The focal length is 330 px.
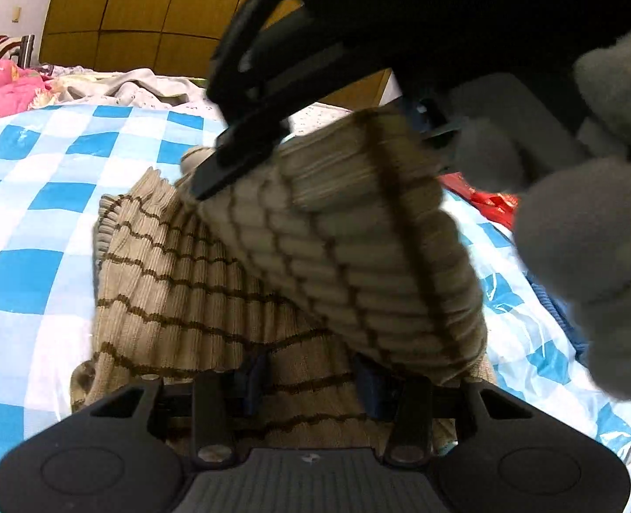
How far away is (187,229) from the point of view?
7.73 inches

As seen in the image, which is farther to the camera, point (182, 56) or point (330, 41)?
point (182, 56)

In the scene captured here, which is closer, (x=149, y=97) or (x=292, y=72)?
(x=292, y=72)

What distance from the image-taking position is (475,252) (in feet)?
1.281

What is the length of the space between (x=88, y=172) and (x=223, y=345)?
0.818 feet

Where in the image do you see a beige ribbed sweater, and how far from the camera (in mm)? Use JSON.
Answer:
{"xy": [176, 292], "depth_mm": 158}

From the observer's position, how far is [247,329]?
0.155 metres

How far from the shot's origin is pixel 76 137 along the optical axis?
0.294m

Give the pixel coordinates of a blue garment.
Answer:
(566, 318)

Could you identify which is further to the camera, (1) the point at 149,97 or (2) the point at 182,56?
(2) the point at 182,56

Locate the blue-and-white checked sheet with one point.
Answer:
[23,222]

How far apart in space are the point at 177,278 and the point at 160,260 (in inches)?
0.63

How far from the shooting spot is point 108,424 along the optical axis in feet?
0.190

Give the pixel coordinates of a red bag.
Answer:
(483, 200)

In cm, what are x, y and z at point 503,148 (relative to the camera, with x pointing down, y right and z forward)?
(-2.6, 4.4, 6.5)

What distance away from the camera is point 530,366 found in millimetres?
254

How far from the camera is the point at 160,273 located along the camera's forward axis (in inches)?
6.38

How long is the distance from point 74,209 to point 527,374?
0.425 metres

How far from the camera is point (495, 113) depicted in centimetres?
6.6

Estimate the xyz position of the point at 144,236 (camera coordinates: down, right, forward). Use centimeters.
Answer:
(-1.3, -10.0, 17.3)

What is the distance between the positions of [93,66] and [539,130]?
2307mm
